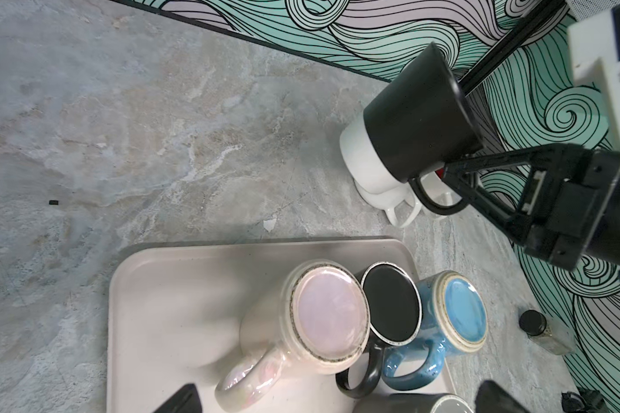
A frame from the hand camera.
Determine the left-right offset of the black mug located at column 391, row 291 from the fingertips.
It comes to 5.6 centimetres to the right.

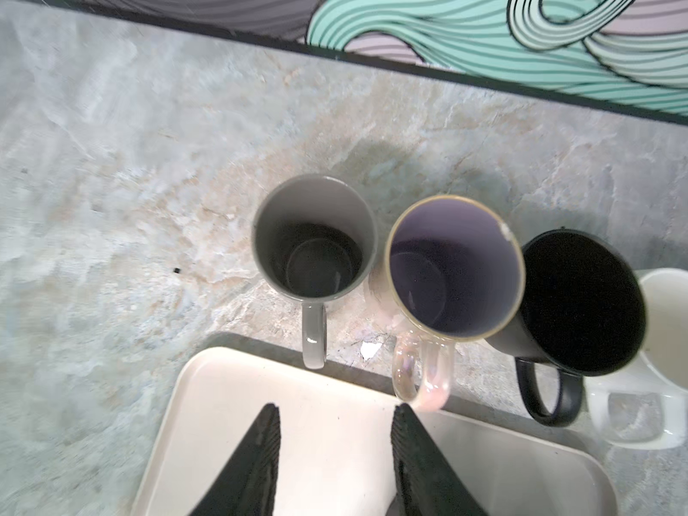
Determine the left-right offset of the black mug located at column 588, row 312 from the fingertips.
It comes to 19.0 centimetres to the right.

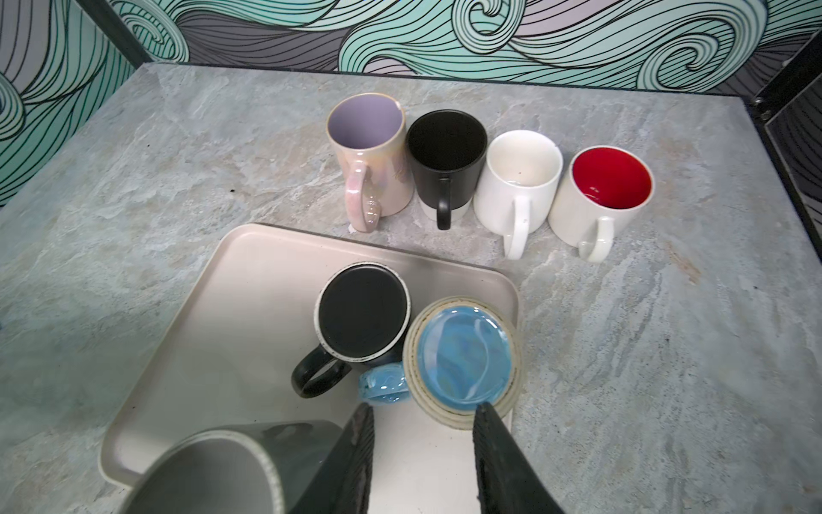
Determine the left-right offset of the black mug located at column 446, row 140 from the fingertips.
It comes to 3.2 centimetres to the right.

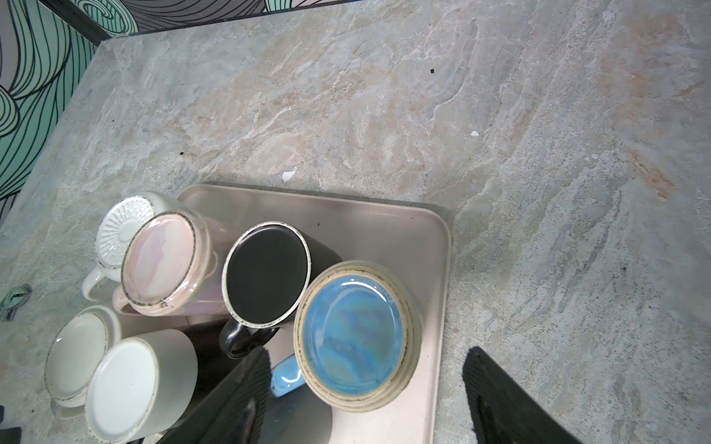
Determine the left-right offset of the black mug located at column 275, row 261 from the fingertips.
It comes to 7.4 centimetres to the left.

